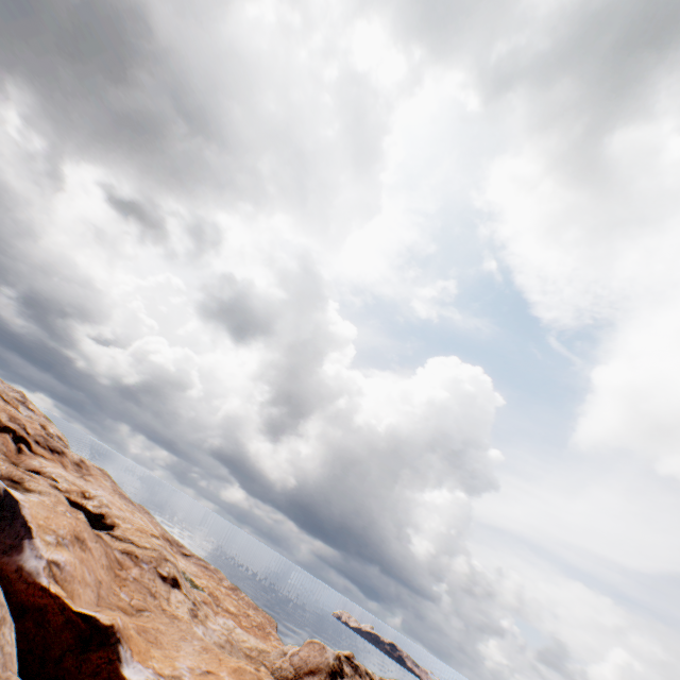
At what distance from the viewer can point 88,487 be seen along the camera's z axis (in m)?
43.2

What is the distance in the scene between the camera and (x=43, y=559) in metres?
20.2

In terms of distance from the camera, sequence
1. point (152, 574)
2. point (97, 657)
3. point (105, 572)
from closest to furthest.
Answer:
point (97, 657), point (105, 572), point (152, 574)

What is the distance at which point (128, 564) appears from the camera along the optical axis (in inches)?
1131

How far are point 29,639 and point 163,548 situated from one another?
17241 millimetres

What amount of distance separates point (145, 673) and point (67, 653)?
4327mm

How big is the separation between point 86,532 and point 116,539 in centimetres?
737

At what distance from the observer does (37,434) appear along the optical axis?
42.8 m

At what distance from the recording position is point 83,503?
33.7m

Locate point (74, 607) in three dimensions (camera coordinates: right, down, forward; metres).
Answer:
(-14.80, 14.92, 18.98)

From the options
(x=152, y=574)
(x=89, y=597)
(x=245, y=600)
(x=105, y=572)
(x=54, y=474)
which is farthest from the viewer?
(x=245, y=600)

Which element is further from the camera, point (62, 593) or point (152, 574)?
point (152, 574)

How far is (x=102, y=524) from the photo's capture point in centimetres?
3359

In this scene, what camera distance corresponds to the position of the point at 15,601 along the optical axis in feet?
61.2

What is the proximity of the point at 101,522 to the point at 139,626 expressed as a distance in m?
14.6

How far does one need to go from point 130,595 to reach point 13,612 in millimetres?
9482

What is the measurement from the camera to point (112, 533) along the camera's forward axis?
1259 inches

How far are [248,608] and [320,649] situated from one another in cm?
1750

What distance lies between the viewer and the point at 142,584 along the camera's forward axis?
2842 centimetres

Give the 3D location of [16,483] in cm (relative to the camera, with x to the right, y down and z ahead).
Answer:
(-2367, 1053, 2488)

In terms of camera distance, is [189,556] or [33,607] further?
[189,556]

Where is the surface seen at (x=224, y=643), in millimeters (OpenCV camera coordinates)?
(-10474, 27560, 30891)

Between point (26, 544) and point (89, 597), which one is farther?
point (89, 597)
